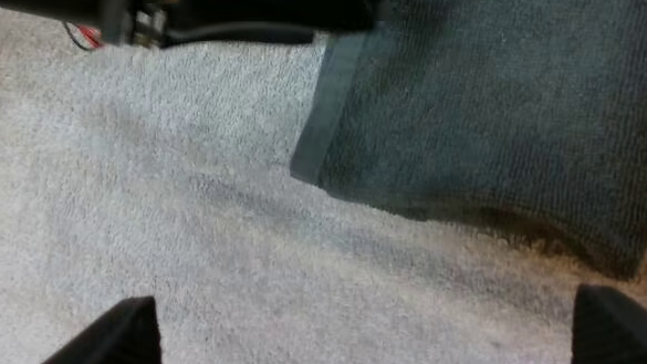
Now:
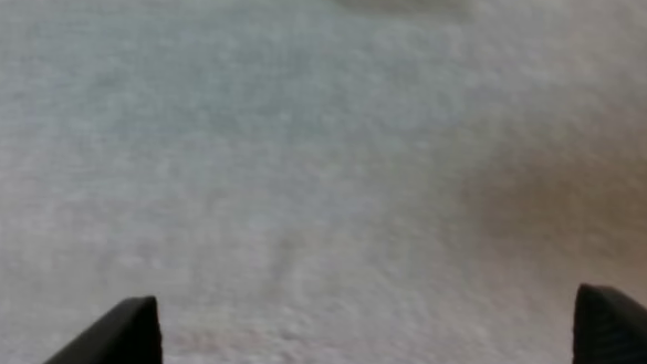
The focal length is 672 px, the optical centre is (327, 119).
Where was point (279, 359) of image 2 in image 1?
out of view
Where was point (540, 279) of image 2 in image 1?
out of view
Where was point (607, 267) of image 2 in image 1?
out of view
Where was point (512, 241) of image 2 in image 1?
out of view
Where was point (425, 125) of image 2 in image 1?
out of view
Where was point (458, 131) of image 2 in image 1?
out of view
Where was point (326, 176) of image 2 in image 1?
out of view
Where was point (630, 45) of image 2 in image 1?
out of view
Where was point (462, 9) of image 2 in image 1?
out of view
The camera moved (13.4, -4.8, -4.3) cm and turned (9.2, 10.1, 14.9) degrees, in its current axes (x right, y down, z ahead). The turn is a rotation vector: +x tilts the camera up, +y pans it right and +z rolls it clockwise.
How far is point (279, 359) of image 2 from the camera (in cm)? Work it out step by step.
In image 1: out of view, so can't triangulate
Depth by eye ~ 33.3 cm
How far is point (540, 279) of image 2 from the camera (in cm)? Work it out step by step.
In image 1: out of view, so can't triangulate
Depth by eye ~ 31.2 cm
